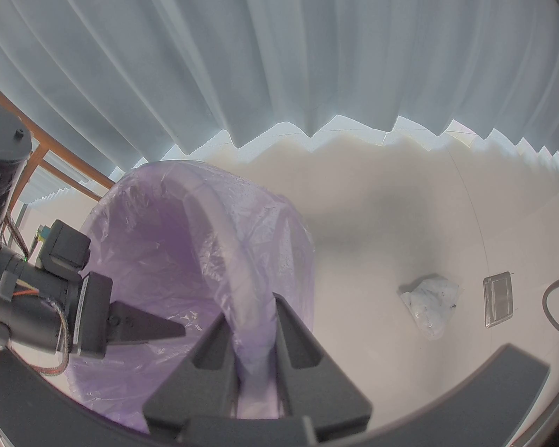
<question>Is point x=397, y=248 more than 0.16 m from where the picture was taken? Return JSON.</question>
<answer>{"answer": true}</answer>
<question>Can you measure point x=397, y=248 to point x=117, y=217, in meters? Return JSON.</question>
<answer>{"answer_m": 0.468}</answer>
<question>Which of point x=266, y=56 or point x=205, y=216 is the shorter distance from the camera? Return JSON.</question>
<answer>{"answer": "point x=205, y=216"}</answer>
<question>How much distance separates the camera from point x=117, y=217, in meters? Return JSON.</question>
<answer>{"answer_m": 0.120}</answer>
<question>What distance separates point x=361, y=190 from the camera, in meters? Return JSON.</question>
<answer>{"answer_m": 0.430}</answer>
